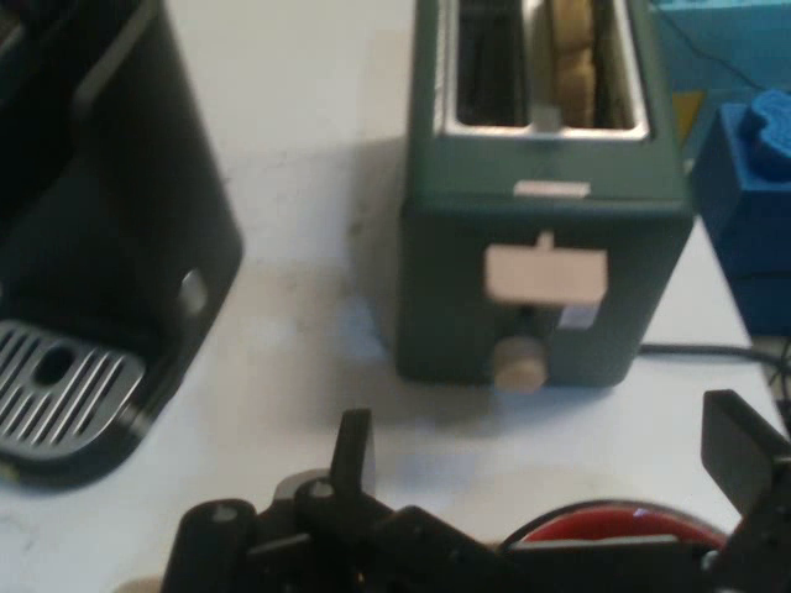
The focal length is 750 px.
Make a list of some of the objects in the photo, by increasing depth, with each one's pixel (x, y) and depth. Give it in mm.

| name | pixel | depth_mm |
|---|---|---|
| green toaster | [548, 213] | 312 |
| bread slice | [572, 21] | 325 |
| red round object | [593, 520] | 334 |
| black coffee machine | [120, 245] | 363 |
| blue plastic box | [747, 215] | 897 |

